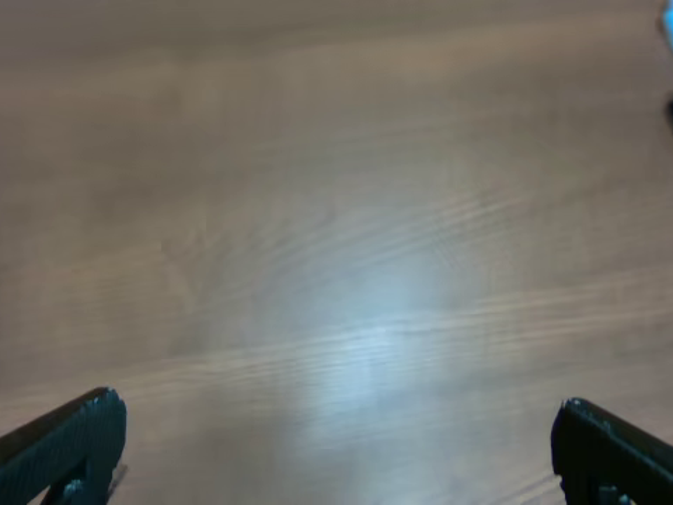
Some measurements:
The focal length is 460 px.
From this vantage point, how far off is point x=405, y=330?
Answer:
~46.2 cm.
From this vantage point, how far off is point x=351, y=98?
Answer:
~54.7 cm.
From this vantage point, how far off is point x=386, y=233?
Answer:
~49.4 cm.
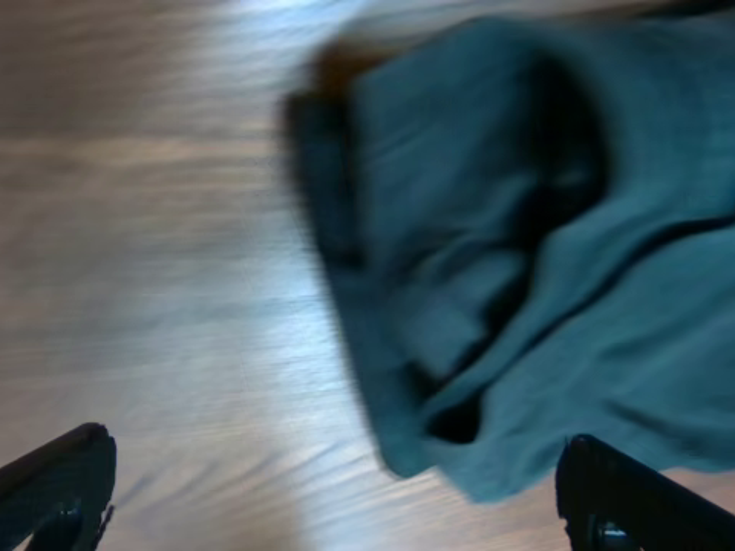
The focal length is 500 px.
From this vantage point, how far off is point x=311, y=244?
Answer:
~19.6 cm.
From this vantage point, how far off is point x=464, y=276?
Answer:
~18.4 cm.
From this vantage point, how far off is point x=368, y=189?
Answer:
~17.4 cm.
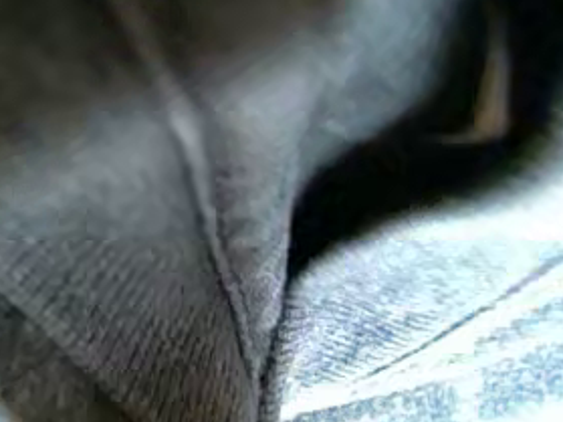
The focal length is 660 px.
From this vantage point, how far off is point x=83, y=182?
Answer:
~9.1 cm.
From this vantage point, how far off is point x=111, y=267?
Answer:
~8.8 cm.
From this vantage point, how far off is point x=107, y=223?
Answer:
~9.1 cm.
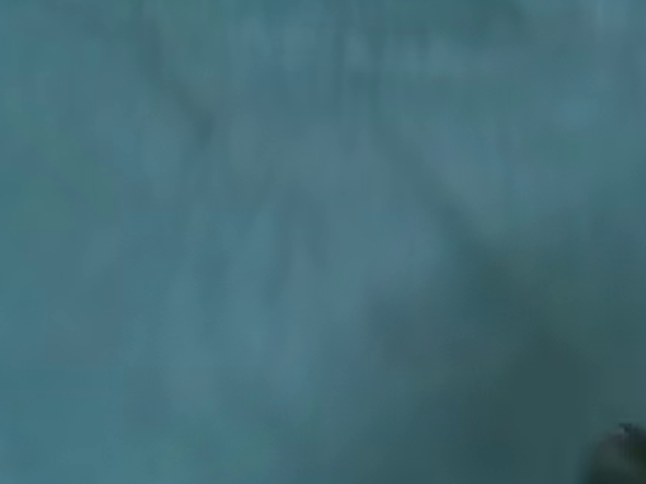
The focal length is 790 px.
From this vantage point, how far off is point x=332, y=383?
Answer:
~27.6 cm.
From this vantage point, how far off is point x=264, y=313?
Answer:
~28.4 cm.
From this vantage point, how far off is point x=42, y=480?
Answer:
~30.9 cm.
